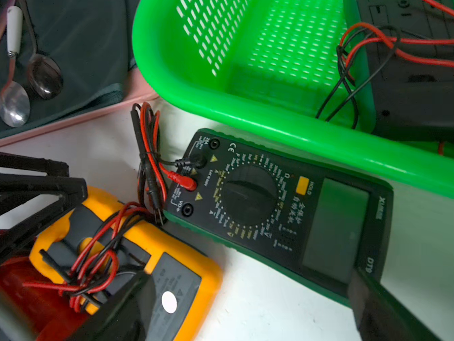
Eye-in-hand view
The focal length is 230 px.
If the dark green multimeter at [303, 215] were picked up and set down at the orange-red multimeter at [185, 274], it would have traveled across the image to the left.
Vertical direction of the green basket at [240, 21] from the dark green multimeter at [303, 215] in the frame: up
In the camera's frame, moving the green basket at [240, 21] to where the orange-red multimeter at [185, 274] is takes 1.4 inches to the left, 8.0 inches down and 3.0 inches back.
